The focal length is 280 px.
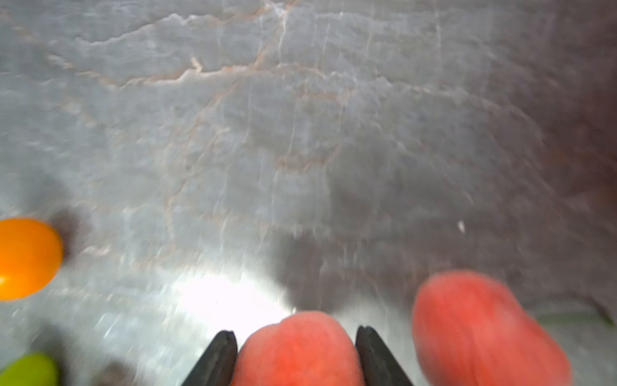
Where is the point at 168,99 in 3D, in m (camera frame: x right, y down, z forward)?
(-0.061, -0.038, 0.116)

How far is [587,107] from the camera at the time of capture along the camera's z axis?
9.7 centimetres

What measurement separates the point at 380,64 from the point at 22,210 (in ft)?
0.601

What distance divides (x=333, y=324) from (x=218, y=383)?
0.118ft

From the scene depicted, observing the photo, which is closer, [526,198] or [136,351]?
[526,198]

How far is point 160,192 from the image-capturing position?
122mm

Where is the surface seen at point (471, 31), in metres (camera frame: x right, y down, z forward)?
(0.057, -0.053, 0.099)

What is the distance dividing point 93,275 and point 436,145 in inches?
6.52

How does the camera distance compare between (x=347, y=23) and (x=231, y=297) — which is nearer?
(x=347, y=23)

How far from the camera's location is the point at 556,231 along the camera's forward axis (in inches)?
4.08

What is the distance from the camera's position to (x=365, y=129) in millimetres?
107

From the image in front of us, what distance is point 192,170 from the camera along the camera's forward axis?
119mm

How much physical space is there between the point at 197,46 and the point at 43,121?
8.6 centimetres

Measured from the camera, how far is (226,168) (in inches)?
4.59

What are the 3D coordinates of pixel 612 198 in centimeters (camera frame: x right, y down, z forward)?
(10.4, 0.2, 10.0)

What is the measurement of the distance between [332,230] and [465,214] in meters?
0.050

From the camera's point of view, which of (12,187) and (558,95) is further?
(12,187)

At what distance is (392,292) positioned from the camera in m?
0.114

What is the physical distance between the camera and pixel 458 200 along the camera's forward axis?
106mm

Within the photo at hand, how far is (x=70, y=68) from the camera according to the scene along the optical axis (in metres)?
0.120
